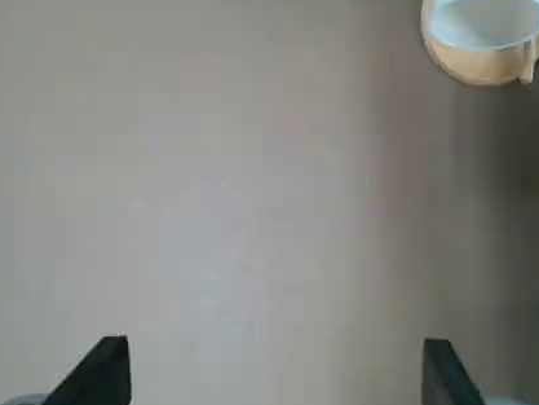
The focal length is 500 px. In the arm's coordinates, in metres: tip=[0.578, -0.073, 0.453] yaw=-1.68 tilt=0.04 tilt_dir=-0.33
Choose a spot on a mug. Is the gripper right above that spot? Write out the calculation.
Mug: at (491, 7)
Spot straight below the gripper: (301, 194)
Error right in the image ≈ 0.152 m
Error up in the image ≈ 0.168 m
Image right, in the arm's axes = (cos(yaw), sin(yaw)) = (cos(-1.68), sin(-1.68)) = (-0.109, -0.994)
Image up, in the arm's axes = (-sin(yaw), cos(yaw)) = (0.994, -0.109)
Move = error right · image right + error up · image up = 0.152 · (-0.109, -0.994) + 0.168 · (0.994, -0.109) = (0.150, -0.169) m
Target = tip + move = (0.578, -0.073) + (0.150, -0.169) = (0.728, -0.242) m
Distance to move = √(0.150² + (-0.169)²) = 0.226 m
Lined up (within 0.02 m)? 0.226 ≥ 0.02, so no
